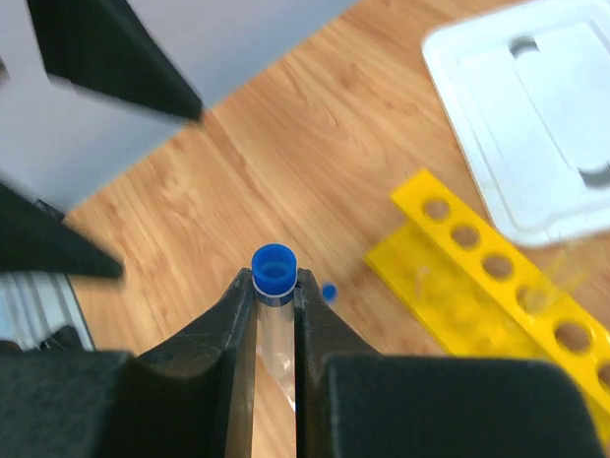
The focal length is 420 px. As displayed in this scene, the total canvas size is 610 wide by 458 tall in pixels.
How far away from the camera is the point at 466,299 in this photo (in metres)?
0.377

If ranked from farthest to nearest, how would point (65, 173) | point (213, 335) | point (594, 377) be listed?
1. point (65, 173)
2. point (594, 377)
3. point (213, 335)

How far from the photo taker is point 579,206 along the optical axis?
0.394 m

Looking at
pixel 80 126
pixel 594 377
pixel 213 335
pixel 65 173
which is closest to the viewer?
pixel 213 335

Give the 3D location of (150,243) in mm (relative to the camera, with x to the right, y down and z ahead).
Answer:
(-187, 18, 506)

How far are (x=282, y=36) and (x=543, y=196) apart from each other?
415 mm

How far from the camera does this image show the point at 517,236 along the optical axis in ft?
1.297

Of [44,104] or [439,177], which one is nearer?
[439,177]

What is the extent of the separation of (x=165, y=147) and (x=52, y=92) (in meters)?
0.146

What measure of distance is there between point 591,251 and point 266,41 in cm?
48.1

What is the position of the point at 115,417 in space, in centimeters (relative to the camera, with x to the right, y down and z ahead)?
(-1.6, 1.6, 3.6)

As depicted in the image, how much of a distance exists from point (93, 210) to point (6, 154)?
0.126 m

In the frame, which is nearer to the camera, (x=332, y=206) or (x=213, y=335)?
(x=213, y=335)

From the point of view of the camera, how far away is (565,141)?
1.401 feet

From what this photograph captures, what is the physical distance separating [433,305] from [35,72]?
1.647 feet

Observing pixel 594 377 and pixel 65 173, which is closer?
pixel 594 377

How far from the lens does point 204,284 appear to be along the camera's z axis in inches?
18.30

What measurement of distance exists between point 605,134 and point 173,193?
478mm

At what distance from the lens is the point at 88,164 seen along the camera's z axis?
59.8 centimetres

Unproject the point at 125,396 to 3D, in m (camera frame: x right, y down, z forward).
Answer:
(-0.016, 0.015, 0.038)

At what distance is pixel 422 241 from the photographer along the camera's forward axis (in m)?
0.409

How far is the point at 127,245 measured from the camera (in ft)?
1.683

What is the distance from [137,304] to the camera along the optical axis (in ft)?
1.556
